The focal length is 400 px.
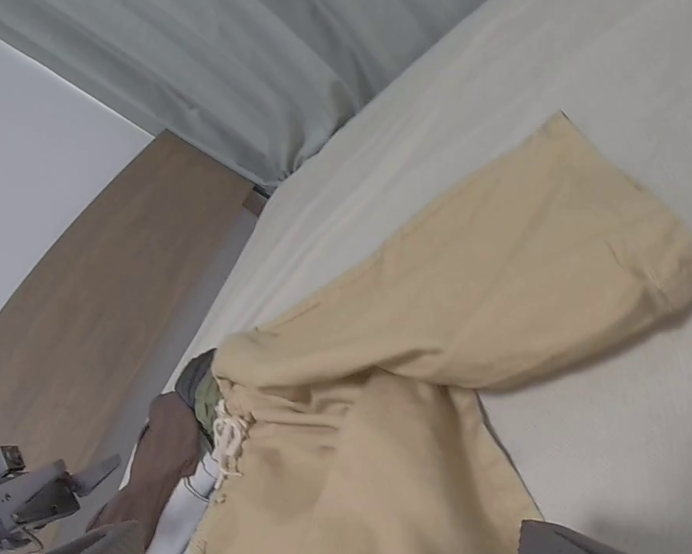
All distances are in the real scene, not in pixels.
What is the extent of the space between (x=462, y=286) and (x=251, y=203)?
1.329m

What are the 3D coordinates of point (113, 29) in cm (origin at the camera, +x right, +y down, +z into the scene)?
(-73.7, -82.6, 109.5)

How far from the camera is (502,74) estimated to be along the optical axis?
1.542 feet

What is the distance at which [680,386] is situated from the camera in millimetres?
124

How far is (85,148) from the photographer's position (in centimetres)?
119.2

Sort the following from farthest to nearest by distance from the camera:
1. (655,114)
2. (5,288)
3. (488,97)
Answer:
1. (5,288)
2. (488,97)
3. (655,114)

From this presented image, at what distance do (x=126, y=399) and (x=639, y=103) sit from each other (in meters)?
1.101

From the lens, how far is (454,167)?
409 millimetres

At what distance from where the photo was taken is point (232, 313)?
0.796m

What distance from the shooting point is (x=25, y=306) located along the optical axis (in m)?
0.862

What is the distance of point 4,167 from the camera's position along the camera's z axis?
1004mm

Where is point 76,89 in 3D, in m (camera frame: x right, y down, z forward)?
(-0.980, -0.720, 1.255)

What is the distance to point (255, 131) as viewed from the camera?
1.324 meters

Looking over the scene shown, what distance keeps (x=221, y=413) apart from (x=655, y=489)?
0.408 metres

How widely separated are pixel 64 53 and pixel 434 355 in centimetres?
162.1

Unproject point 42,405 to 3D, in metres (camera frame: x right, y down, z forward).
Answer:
(-0.730, 0.290, 0.783)

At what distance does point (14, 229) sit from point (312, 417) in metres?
1.173

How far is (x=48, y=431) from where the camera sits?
2.508 ft

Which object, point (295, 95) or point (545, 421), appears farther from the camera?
point (295, 95)

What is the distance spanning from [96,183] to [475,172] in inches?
49.18

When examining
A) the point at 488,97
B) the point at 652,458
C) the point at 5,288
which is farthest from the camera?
the point at 5,288

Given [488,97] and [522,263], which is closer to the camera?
[522,263]

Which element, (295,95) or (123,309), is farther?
(295,95)
